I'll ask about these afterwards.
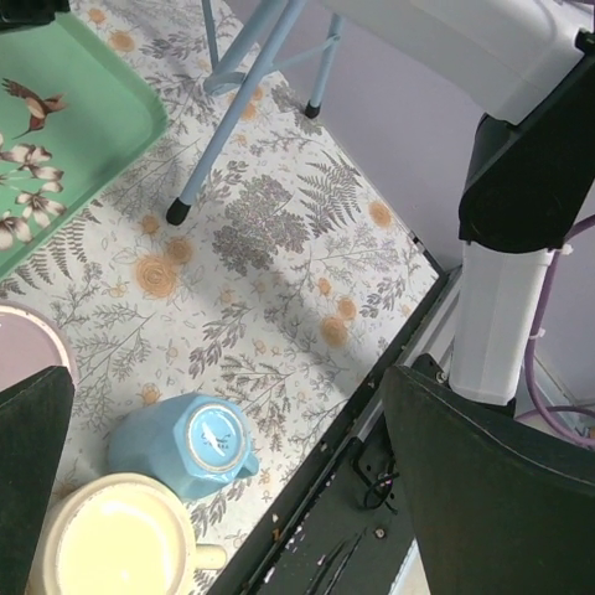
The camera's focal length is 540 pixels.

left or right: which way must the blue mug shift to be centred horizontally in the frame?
Right.

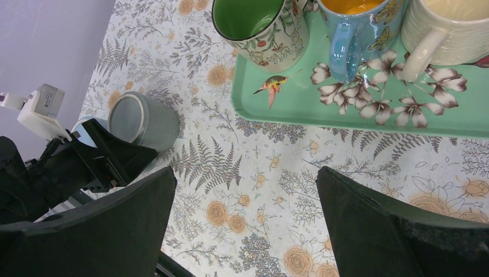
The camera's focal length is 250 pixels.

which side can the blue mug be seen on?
Right.

